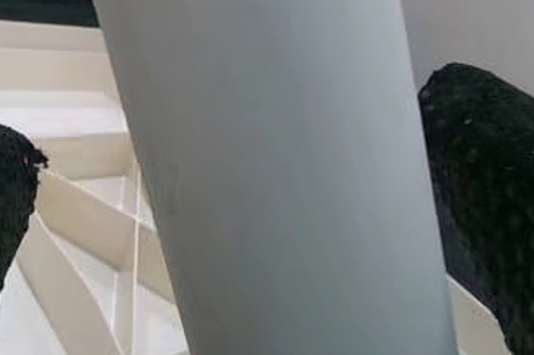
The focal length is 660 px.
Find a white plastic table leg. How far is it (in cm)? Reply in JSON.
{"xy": [233, 69], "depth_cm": 7.0}
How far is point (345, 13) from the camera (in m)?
0.071
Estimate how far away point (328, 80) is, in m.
0.070
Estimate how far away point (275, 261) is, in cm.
7.3
